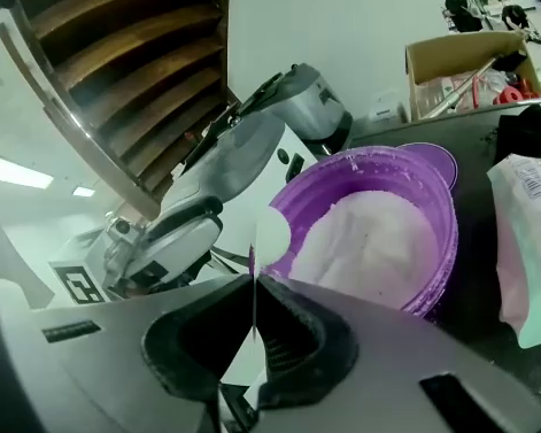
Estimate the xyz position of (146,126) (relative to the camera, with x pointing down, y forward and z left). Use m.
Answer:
(-0.613, 0.948, 0.874)

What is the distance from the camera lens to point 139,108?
0.89m

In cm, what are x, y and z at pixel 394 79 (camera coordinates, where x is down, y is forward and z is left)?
(-91.5, 86.8, -90.5)

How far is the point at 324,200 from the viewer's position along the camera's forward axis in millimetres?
218

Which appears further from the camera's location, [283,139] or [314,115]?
[314,115]

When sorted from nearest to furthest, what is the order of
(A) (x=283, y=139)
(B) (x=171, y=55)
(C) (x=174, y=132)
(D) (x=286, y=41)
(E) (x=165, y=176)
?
1. (A) (x=283, y=139)
2. (B) (x=171, y=55)
3. (D) (x=286, y=41)
4. (C) (x=174, y=132)
5. (E) (x=165, y=176)

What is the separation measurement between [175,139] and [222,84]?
74.9 cm

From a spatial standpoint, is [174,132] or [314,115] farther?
[174,132]

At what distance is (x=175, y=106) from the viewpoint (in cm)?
105.5

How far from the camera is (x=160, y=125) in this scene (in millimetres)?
1128

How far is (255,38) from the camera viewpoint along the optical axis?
2.998 feet

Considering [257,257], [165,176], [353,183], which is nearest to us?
[257,257]

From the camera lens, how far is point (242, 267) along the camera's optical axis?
627mm

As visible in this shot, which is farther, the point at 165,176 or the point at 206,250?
the point at 165,176

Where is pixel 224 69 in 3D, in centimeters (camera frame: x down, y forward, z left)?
(-134.7, 123.0, 40.7)

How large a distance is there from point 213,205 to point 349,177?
0.16 m

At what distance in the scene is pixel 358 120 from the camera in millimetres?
1257

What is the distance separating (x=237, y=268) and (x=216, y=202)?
53.1cm

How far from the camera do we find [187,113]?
132.4 cm

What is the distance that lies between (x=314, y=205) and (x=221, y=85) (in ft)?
6.03

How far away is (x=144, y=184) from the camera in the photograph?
4.211 feet

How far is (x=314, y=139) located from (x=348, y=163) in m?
0.84

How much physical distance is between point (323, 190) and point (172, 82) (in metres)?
1.45
